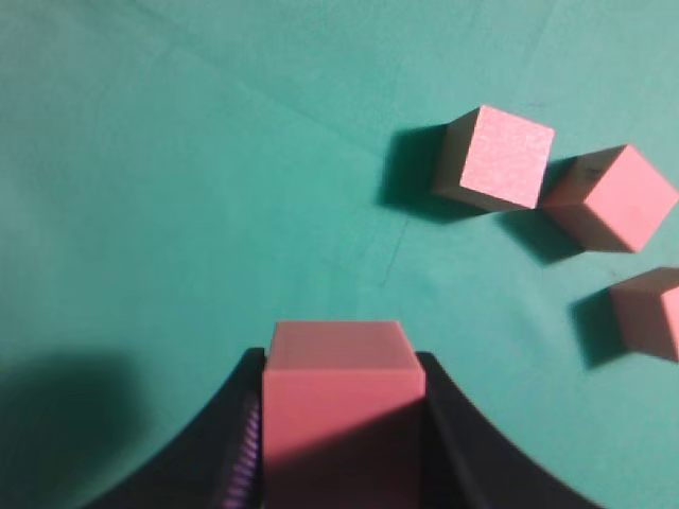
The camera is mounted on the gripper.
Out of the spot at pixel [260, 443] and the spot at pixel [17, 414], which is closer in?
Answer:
the spot at pixel [260, 443]
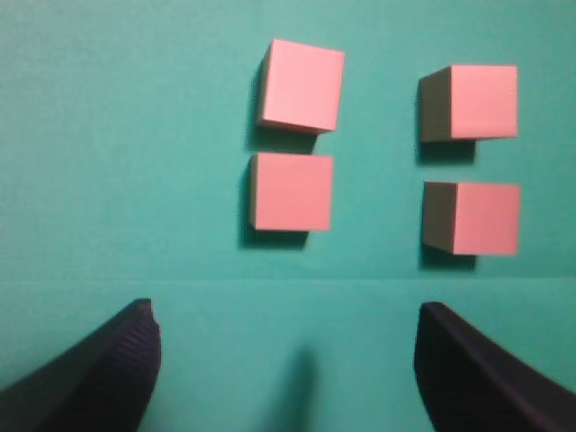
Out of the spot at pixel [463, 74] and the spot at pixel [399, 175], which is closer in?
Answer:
the spot at pixel [463, 74]
